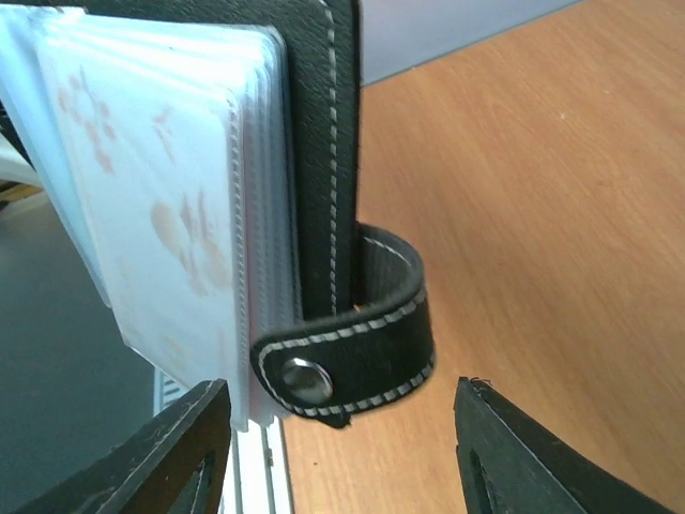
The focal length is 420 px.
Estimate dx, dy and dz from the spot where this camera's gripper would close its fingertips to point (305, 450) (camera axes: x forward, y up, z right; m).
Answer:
(0.269, -0.137, -0.030)

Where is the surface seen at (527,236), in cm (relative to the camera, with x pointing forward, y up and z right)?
(41.9, 1.8, 18.7)

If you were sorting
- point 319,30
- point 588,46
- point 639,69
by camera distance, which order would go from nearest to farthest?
1. point 319,30
2. point 639,69
3. point 588,46

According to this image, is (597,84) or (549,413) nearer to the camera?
(549,413)

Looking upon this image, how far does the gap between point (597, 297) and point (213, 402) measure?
37.6 cm

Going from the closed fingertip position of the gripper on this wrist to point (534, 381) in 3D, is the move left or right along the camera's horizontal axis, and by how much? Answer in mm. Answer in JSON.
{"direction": "right", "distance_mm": 159}

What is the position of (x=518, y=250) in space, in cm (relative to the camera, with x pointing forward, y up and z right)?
(41.3, 0.4, 17.6)

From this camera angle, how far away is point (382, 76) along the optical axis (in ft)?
2.287

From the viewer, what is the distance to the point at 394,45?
669 millimetres

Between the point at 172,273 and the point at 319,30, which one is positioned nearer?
the point at 319,30

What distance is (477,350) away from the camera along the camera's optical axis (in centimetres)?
37.0

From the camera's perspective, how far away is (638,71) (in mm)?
498

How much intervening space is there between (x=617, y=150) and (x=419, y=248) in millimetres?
236

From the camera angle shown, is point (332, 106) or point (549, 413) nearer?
point (332, 106)

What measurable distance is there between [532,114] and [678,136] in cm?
14.8

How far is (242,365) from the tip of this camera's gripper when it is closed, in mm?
30

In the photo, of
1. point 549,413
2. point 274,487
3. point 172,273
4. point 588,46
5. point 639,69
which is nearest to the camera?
point 172,273

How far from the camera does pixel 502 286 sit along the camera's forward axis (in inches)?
15.61

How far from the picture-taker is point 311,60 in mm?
80

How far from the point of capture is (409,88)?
602mm

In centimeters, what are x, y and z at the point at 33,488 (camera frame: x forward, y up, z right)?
(41.3, -23.2, -30.3)

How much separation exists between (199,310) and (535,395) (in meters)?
0.316

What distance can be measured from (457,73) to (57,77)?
586mm

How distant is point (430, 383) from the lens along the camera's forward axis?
36.6 cm

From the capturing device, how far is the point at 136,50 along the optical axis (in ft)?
0.278

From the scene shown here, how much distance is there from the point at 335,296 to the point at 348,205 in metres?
0.024

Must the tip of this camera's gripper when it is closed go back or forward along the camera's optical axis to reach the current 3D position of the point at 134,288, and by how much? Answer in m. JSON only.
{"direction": "forward", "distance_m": 0.024}
